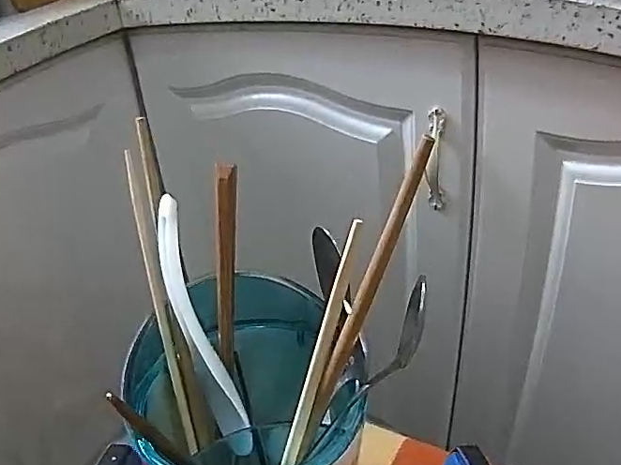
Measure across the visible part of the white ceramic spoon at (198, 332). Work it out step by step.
Actual size ~ 13.3 cm
Edge pixels: (158, 209), (240, 456)
Size in pixels = sqrt((240 - 158)**2 + (456 - 209)**2) = 260 px
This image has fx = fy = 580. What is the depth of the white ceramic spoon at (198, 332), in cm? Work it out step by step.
Distance = focal length * actual size / size in pixels = 580 * 13.3 / 260 = 29.7 cm
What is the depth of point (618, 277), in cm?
50.0
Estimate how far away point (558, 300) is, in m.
0.558
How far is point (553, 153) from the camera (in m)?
0.472
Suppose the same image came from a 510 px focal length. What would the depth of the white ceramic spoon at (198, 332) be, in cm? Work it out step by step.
Distance = focal length * actual size / size in pixels = 510 * 13.3 / 260 = 26.1 cm
